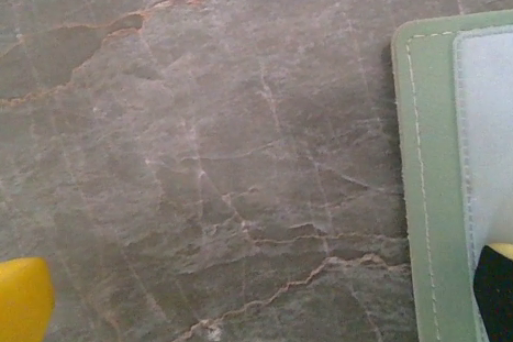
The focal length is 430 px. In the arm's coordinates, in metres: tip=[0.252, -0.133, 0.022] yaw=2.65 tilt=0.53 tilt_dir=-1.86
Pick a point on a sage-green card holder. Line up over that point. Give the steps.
Sage-green card holder: at (504, 94)
Where the gripper would land: (269, 251)
Gap right in the image ≈ 0.054 m
Gap up in the image ≈ 0.037 m
Image right, in the arm's axes = (cos(yaw), sin(yaw)) = (cos(2.65), sin(2.65)) = (-0.882, 0.472)
Image up, in the arm's axes = (-sin(yaw), cos(yaw)) = (-0.472, -0.882)
Move = gap right × image right + gap up × image up = 0.054 × (-0.882, 0.472) + 0.037 × (-0.472, -0.882) = (-0.065, -0.007) m
Goal = tip + move = (0.252, -0.133) + (-0.065, -0.007) = (0.187, -0.140) m
Length of the move = √((-0.065)² + (-0.007)²) = 0.065 m
Lined up already (within 0.02 m)? 0.065 ≥ 0.02, so no
